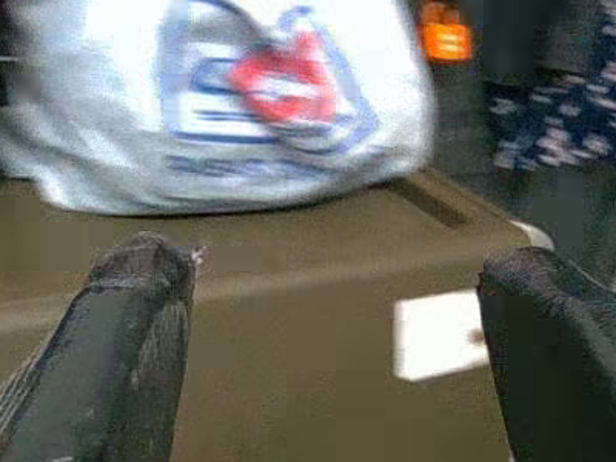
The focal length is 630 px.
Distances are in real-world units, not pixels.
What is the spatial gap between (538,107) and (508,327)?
103.8cm

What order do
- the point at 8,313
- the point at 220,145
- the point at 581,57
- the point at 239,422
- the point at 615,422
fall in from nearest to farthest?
the point at 615,422 < the point at 8,313 < the point at 239,422 < the point at 220,145 < the point at 581,57

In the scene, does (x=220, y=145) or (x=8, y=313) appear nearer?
(x=8, y=313)

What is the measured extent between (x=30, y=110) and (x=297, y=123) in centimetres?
19.0

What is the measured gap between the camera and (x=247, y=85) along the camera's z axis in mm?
429

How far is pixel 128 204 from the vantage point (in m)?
0.43

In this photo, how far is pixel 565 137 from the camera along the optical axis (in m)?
1.09

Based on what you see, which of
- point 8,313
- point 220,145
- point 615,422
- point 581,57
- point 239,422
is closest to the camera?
point 615,422

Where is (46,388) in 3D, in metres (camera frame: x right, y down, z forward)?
(-0.026, 0.015, 0.060)

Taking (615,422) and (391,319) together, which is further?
(391,319)

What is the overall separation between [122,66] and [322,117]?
0.450 ft

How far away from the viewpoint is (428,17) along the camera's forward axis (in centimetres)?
91.7

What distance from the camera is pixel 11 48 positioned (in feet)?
1.42

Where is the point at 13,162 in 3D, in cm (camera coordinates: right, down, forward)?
(-22.3, -5.2, 47.0)

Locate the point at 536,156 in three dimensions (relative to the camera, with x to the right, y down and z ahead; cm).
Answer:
(38.6, -12.5, 107.9)

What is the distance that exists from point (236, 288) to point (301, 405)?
8.7 centimetres

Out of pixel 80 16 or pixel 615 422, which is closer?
pixel 615 422

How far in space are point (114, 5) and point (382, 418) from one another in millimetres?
319

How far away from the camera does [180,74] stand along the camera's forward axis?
0.42 m

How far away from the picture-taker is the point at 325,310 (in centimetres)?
37.2

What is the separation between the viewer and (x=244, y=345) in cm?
35.4

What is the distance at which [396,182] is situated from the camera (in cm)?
52.6

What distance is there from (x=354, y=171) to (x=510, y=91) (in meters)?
0.65
